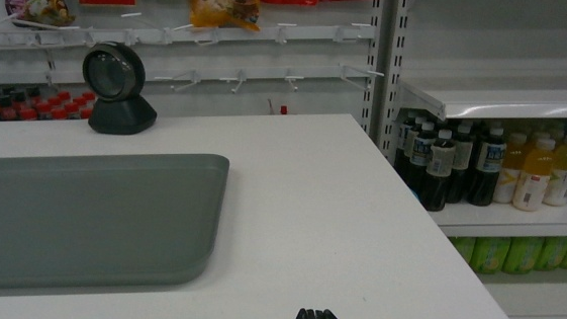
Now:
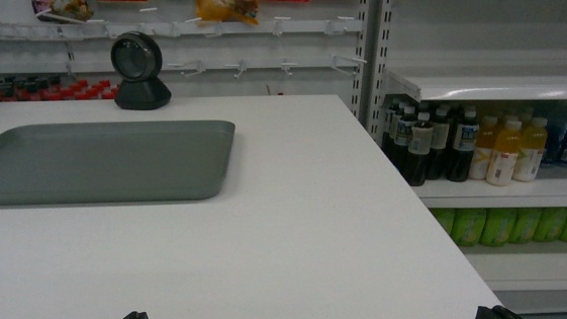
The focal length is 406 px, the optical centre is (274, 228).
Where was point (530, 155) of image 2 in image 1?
[563, 177]
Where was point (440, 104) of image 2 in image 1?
[462, 120]
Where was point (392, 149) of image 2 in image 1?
[408, 169]
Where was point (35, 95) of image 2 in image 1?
[9, 110]
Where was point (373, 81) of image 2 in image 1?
[386, 93]
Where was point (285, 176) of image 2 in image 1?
[294, 240]
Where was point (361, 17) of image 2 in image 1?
[373, 23]
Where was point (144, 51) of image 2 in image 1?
[122, 65]
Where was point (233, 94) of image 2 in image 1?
[232, 107]
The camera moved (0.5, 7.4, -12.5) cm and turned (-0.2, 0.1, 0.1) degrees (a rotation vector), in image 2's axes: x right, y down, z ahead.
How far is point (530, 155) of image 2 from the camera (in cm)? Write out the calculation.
Match in image 1: (563, 177)
Lens distortion: small
With the camera's turn undone = (563, 177) rotated by (0.2, -0.1, -0.1) degrees = (562, 175)
Disparity in x = 562 - 530 = 32 px
Pixels from centre = 562 - 274 = 288 px
Depth = (focal length · move right - pixels from centre · move ahead) / disparity = (406 · 0.5 - 288 · (-12.5)) / 32 = (203 - (-3600)) / 32 = 3803 / 32 = 118.8 cm
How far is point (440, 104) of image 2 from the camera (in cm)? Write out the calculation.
Match in image 1: (462, 120)
Lens distortion: small
With the camera's turn undone = (462, 120) rotated by (0.2, -0.1, -0.1) degrees = (461, 118)
Disparity in x = 461 - 440 = 21 px
Pixels from centre = 461 - 274 = 187 px
Depth = (focal length · move right - pixels from centre · move ahead) / disparity = (406 · 0.5 - 187 · (-12.5)) / 21 = (203 - (-2337.5)) / 21 = 2540.5 / 21 = 121.0 cm
